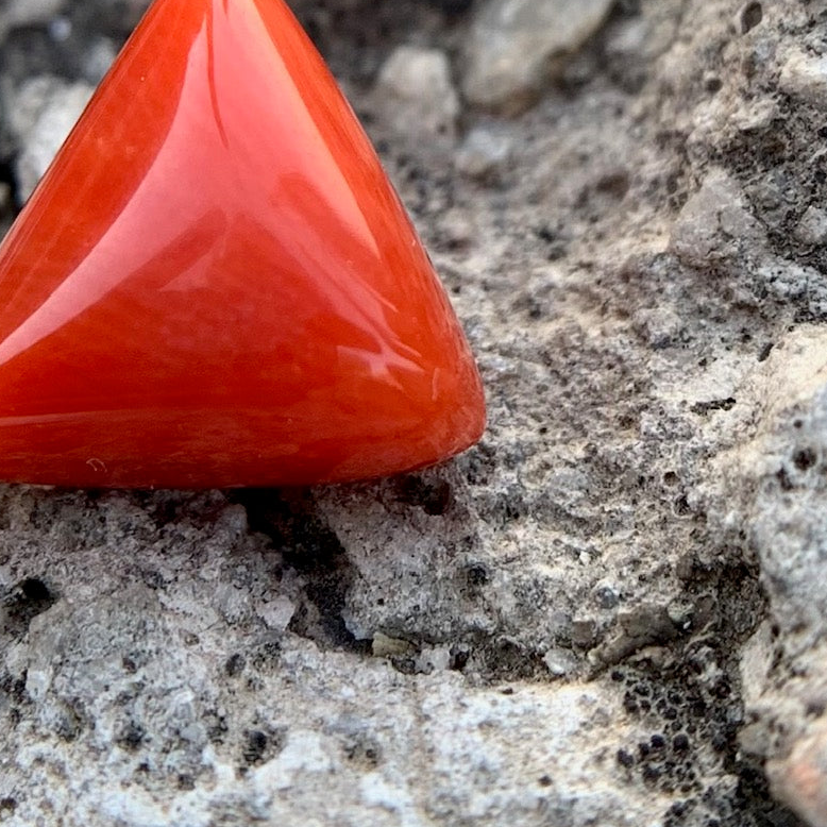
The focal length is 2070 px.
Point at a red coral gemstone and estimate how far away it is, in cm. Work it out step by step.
Pixel: (206, 283)
Edges: (55, 483), (341, 95)
Apparent size = sqrt((341 - 55)**2 + (483 - 95)**2) = 482 px
Real size ~ 1.0 cm
Distance from the camera = focal length * real size / apparent size = 2070 * 1.0 / 482 = 4.3 cm
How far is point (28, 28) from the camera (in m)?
0.057
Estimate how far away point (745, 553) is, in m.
0.043
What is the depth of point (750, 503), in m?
0.043
